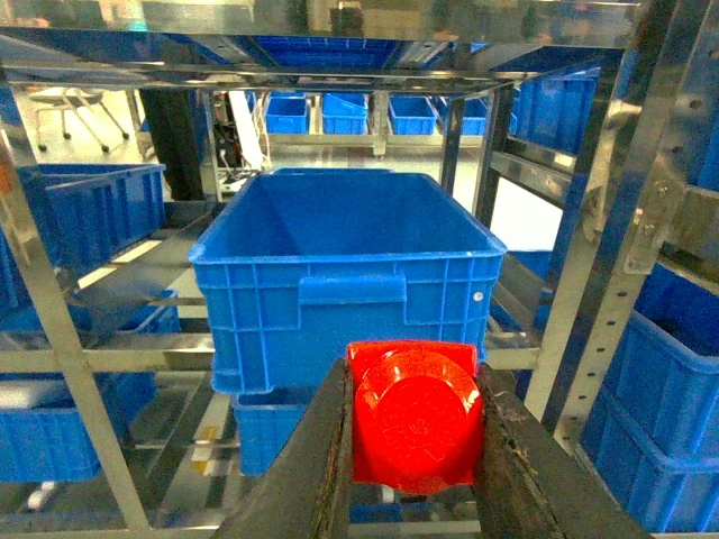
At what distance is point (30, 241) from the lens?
512 mm

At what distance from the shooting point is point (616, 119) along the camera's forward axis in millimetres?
478

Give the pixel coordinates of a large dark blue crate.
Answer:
[347,270]

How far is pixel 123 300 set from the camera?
28.87 inches

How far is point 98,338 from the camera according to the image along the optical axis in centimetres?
63.9

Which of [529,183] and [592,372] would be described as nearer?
[592,372]

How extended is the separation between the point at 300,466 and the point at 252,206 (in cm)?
69.2

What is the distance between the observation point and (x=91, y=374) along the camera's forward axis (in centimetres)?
61.7

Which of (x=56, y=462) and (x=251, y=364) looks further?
(x=56, y=462)

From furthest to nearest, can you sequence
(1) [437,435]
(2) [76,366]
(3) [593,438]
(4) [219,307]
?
(3) [593,438], (2) [76,366], (4) [219,307], (1) [437,435]

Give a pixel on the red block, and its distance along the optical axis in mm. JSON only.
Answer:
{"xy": [417, 418], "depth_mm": 82}

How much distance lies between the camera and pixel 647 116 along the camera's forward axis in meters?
0.510

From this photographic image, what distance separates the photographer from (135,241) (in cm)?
106.2

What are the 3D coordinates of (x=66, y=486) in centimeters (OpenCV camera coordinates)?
(-62.0, 42.8, 94.2)

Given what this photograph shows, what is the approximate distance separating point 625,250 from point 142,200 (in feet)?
3.356

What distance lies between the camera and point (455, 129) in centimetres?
116.6

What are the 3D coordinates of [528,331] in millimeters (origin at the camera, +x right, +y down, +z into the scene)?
(231, 72, 639)

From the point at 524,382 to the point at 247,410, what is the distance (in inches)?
19.33

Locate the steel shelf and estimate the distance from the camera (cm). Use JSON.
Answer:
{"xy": [44, 338], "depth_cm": 61.8}

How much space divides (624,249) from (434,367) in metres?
0.612
